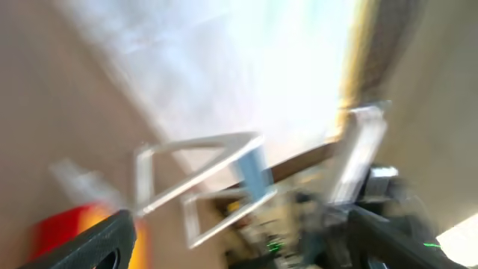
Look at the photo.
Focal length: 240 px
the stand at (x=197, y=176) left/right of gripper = left
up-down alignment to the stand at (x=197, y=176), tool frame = down: 221 millimeters
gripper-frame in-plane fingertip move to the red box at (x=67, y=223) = left: 191 millimeters and down: 130 millimeters
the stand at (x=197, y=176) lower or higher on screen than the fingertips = higher
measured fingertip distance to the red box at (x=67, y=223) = 256 millimeters
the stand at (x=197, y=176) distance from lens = 492 millimeters
